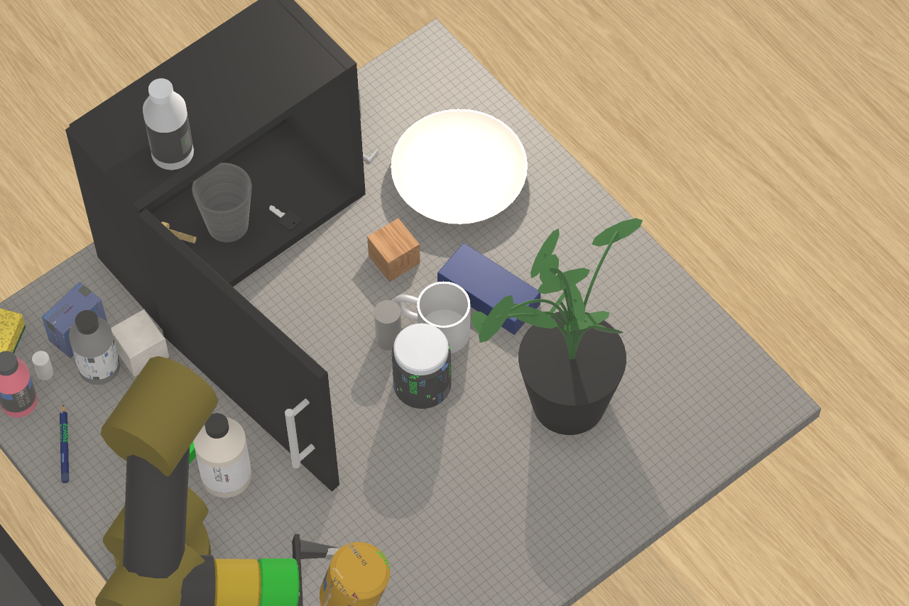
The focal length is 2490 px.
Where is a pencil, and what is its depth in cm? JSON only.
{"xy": [64, 445], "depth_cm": 330.8}
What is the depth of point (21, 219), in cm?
452.1
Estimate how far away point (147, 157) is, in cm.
316.4
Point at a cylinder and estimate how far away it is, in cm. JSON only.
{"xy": [42, 365], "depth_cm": 333.4}
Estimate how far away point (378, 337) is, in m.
3.368
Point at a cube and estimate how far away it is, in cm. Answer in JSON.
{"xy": [138, 341], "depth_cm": 333.5}
